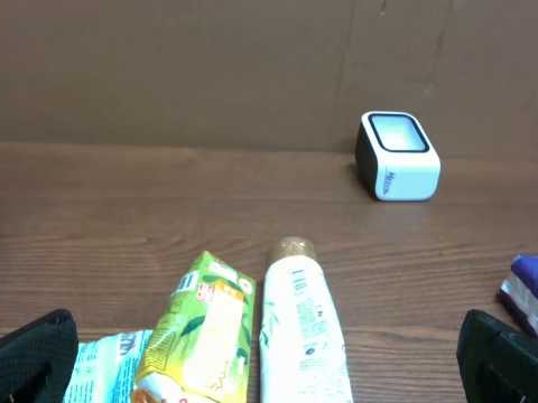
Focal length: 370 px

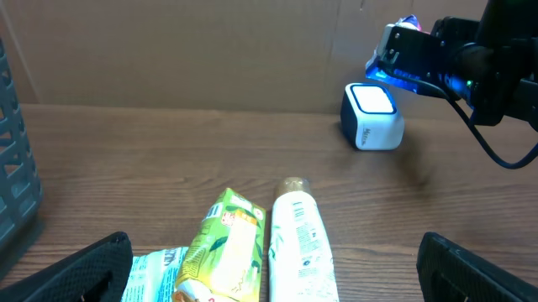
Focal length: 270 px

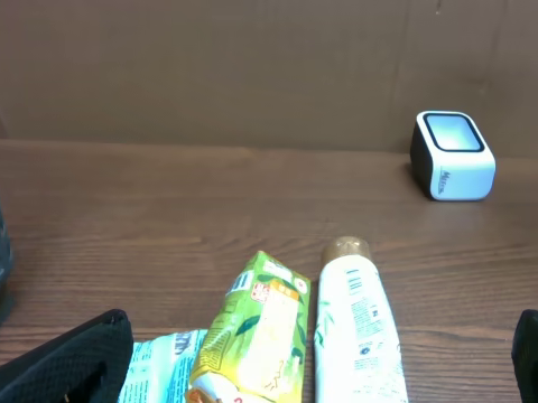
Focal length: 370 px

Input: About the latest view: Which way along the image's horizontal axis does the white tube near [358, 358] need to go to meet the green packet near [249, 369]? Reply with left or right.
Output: left
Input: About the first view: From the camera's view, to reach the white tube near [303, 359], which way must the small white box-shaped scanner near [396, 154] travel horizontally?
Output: left
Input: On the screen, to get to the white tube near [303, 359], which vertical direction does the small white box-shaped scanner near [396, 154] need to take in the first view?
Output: down
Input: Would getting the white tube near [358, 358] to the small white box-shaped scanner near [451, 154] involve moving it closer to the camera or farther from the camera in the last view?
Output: farther
